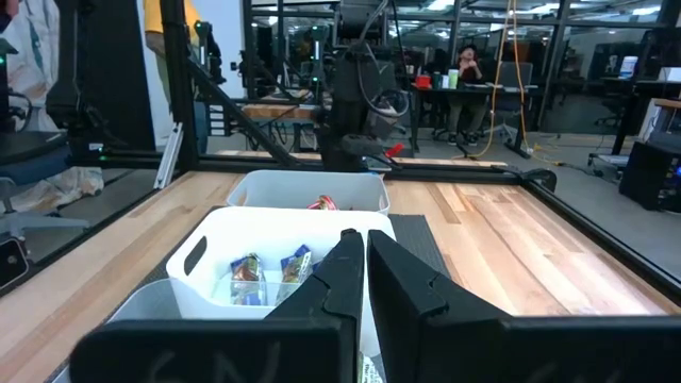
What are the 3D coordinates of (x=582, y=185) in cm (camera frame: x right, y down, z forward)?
(228.5, -5.7, 323.6)

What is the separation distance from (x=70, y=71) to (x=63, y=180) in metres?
2.345

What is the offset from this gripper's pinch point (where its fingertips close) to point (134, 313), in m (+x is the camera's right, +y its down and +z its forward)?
(-0.176, 0.079, 0.167)

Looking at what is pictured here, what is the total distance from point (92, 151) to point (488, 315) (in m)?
0.925

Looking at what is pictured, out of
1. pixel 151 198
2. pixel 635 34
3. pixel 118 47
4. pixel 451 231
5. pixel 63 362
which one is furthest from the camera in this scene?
pixel 635 34

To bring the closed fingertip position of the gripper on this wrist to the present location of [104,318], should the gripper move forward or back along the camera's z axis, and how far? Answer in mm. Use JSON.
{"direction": "forward", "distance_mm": 221}

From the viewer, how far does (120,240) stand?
1.537ft

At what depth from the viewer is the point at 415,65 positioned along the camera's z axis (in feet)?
13.476

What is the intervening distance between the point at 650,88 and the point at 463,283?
12.908 feet

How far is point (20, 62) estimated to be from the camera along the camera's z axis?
7.111 ft

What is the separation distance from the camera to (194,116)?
726mm

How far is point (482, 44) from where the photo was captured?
13.008 feet

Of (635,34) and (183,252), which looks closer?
(183,252)

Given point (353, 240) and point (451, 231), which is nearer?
point (353, 240)

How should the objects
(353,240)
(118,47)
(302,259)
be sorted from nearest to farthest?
1. (353,240)
2. (302,259)
3. (118,47)

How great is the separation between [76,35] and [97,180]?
2.552 m

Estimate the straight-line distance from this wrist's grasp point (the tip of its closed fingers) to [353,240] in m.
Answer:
0.015

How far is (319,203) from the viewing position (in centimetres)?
45.9

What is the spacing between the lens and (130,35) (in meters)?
2.528

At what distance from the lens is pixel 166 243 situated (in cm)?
47.0

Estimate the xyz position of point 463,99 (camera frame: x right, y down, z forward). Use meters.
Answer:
(1.471, -1.103, 4.129)

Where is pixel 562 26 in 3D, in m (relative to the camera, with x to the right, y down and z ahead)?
(2.516, -1.877, 3.882)

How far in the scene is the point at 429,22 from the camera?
3.980 m

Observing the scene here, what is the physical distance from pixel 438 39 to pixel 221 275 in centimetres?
428.0

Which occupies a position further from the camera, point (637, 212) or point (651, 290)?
point (637, 212)

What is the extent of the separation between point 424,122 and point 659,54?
224.1 cm

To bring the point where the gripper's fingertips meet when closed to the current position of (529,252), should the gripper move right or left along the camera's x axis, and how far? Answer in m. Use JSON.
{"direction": "right", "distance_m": 0.252}
